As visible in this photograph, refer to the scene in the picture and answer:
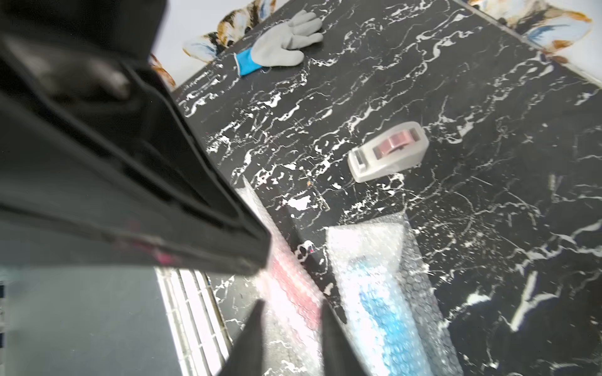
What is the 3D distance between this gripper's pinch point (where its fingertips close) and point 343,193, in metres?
0.30

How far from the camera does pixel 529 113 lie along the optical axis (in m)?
0.34

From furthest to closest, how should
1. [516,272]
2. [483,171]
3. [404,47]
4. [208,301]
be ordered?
[404,47] > [208,301] > [483,171] > [516,272]

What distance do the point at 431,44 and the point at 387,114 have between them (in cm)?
16.9

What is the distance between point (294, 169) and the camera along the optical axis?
1.380 feet

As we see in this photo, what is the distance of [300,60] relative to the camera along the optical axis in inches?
19.31

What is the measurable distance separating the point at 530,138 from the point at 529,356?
0.29m

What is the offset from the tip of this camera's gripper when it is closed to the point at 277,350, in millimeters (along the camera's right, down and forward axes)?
(-25, 187, 241)

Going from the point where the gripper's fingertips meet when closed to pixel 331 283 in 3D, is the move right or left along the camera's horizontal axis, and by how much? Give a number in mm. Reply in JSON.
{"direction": "right", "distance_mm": 62}

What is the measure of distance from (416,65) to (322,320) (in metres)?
0.49

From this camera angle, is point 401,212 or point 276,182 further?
point 276,182

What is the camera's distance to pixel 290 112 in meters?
0.46

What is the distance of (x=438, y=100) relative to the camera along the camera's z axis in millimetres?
387

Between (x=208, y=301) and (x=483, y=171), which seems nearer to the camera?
(x=483, y=171)

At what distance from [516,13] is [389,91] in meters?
0.26

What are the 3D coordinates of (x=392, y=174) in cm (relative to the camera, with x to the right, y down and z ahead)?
(17.4, -2.7, 36.9)

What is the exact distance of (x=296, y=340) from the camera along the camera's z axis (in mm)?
283

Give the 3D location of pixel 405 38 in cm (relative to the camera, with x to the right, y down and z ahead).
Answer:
(23.8, -30.0, 44.3)

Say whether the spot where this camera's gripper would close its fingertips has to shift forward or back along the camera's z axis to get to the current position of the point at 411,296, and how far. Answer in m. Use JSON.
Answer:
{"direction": "forward", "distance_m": 0.217}

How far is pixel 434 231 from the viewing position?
329mm

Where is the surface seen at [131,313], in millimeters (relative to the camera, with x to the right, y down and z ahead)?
(-322, 228, 419)

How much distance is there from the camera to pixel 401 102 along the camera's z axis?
404 millimetres

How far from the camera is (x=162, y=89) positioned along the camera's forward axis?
0.07 m

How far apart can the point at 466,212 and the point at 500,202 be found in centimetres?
4.9

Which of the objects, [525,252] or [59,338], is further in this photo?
[59,338]

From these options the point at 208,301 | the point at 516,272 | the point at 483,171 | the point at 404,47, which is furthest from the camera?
the point at 404,47

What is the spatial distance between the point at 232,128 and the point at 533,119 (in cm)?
55.3
